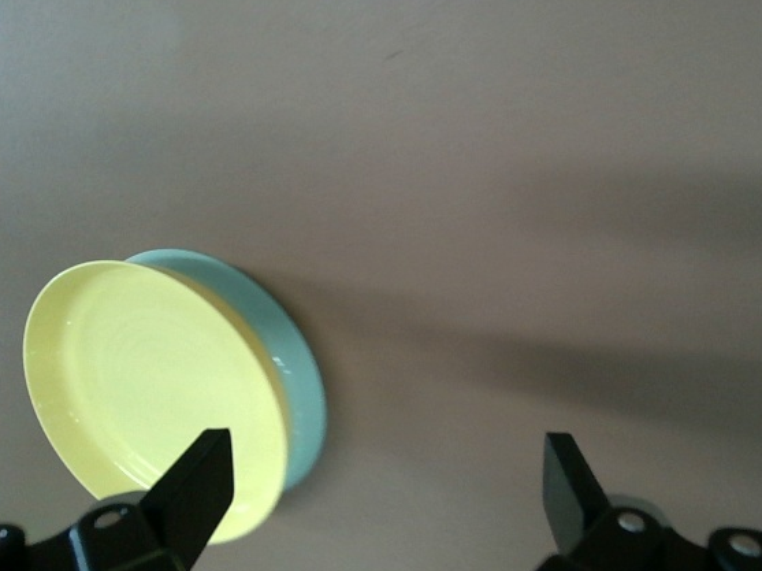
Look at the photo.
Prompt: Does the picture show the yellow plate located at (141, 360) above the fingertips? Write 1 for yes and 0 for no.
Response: 1

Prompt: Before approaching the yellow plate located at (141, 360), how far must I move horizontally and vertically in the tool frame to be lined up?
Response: 0.161 metres left; 0.023 metres down

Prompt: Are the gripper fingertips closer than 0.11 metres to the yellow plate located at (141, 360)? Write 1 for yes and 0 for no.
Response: 0

